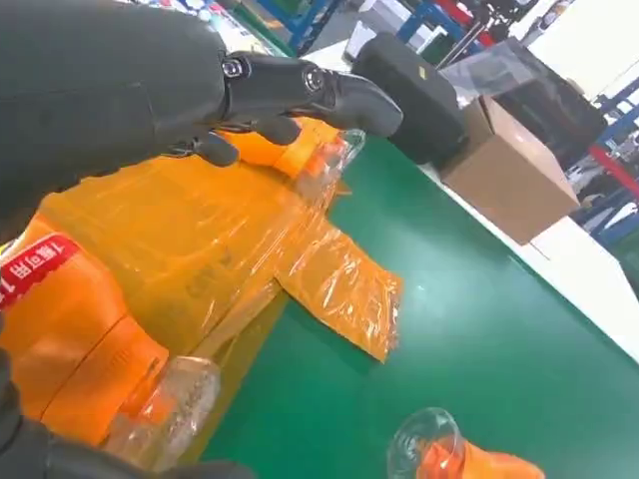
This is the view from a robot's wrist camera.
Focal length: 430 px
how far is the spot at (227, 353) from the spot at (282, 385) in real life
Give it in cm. 4.7 centimeters or so.
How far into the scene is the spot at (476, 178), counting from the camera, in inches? The camera is 30.9 inches from the spot at (476, 178).
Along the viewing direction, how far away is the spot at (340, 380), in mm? The camera is 343 millimeters from the spot at (340, 380).
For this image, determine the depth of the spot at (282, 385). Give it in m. Somewhere near 0.306 meters.
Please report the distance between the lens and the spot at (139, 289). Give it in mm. That's 276 millimeters.
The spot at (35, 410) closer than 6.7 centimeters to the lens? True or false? False.
